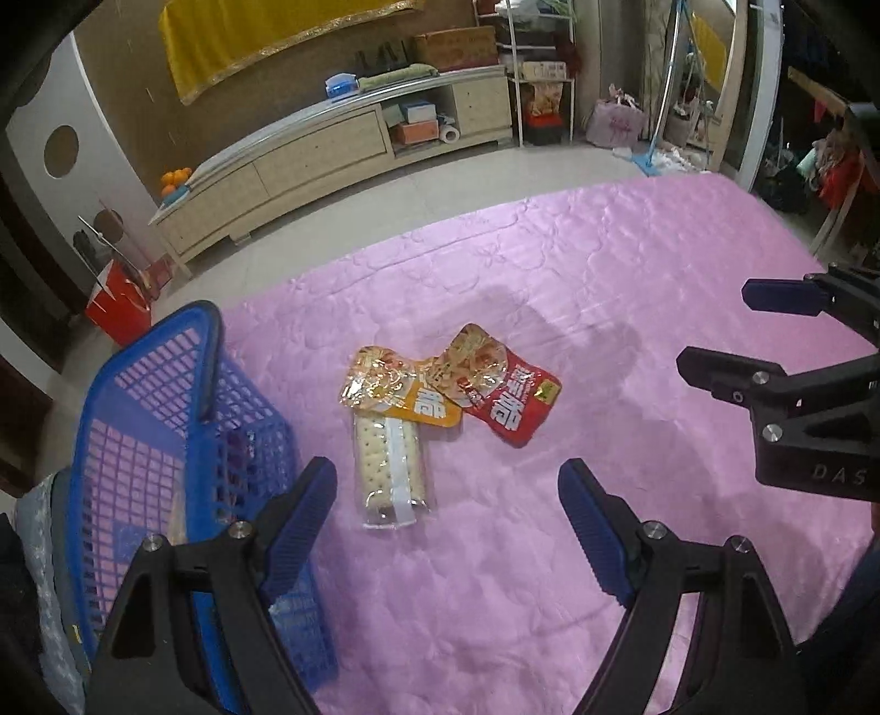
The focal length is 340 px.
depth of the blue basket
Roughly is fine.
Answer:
22 centimeters
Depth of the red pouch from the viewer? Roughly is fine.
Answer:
25 centimeters
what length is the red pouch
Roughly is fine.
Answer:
9 centimeters
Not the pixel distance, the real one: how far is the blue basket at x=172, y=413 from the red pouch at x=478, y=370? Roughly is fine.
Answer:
27 centimeters
